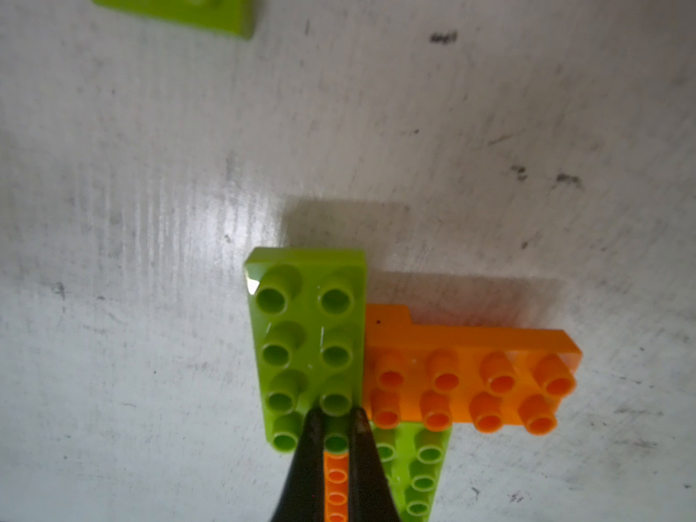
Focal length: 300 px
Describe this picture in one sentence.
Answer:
Bright toy building bricks lie on a scuffed, pale surface, with a dark gripper reaching in from the bottom edge.
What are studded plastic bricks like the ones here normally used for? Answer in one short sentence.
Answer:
They are snapped together to build toy models.
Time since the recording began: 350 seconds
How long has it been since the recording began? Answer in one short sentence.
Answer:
It has been 350 seconds since the recording began.
Identify the one closer to the camera: the spot at x=191, y=347 or the orange brick near x=469, y=371.
Answer:
That's the orange brick near x=469, y=371.
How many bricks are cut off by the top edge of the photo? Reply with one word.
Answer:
One
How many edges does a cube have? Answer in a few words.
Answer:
A cube has twelve edges.
